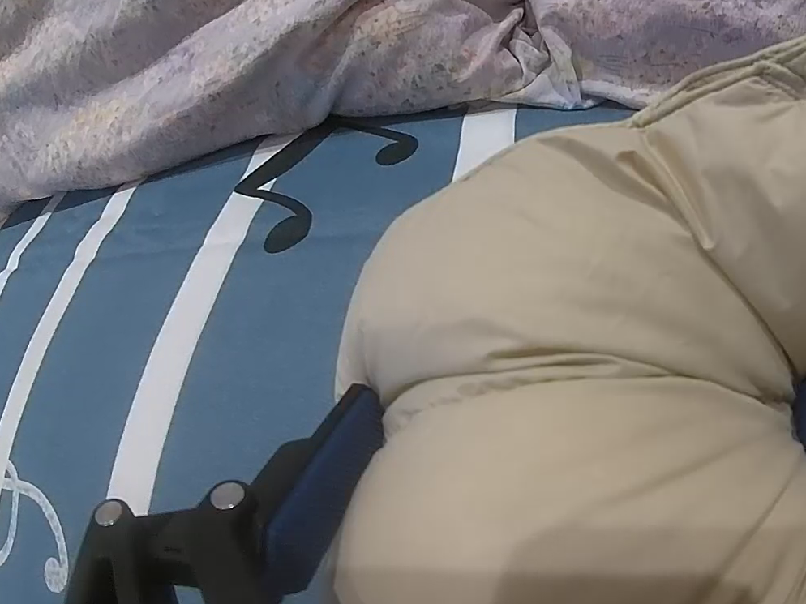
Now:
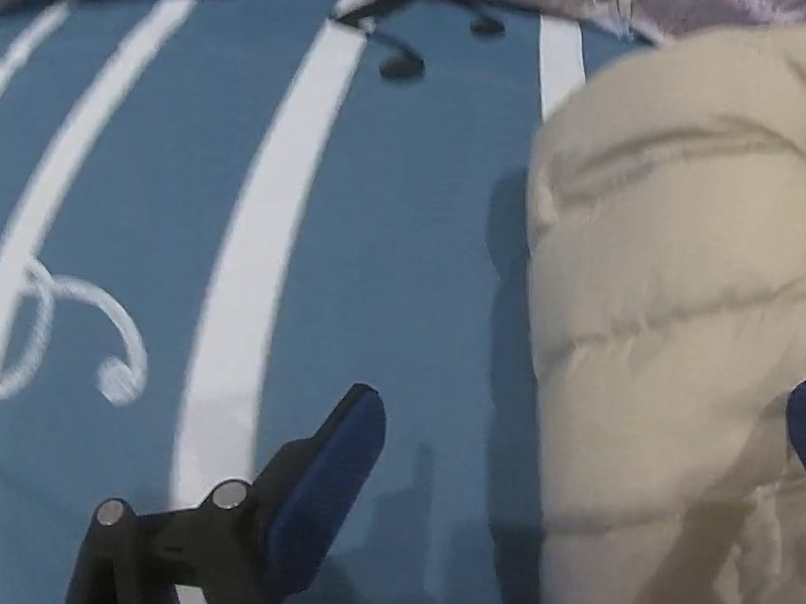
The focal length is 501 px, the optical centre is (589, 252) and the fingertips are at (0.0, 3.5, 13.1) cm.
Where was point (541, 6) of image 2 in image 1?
[462, 102]
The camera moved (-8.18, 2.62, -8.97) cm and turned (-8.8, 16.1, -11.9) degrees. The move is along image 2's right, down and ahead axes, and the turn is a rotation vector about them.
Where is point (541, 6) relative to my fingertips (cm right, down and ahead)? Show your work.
In image 1: (462, 102)
Lens distortion: significant, but it mostly cancels in the depth
With the camera's turn undone = (462, 102) rotated by (8.8, -16.1, 11.9) degrees = (333, -55)
Shift in x = 333 - 541 = -208 px
Pixels from centre = 333 - 589 = -256 px
Depth = (focal length × move right - pixels from centre × move ahead) / shift = (501 × (-8.18) - (-256) × (-8.97)) / (-208) = (-4098.18 - 2296.32) / (-208) = -6394.5 / (-208) = 30.7 cm
Right of the camera ≈ -3.3 cm
Down from the camera ≈ -16.4 cm
Offset = (right, down, depth) - fingertips = (-3.3, -16.4, 30.7) - (0.0, 3.5, 13.1) = (-3.3, -19.9, 17.6) cm
Would the fingertips close on that exact spot? no
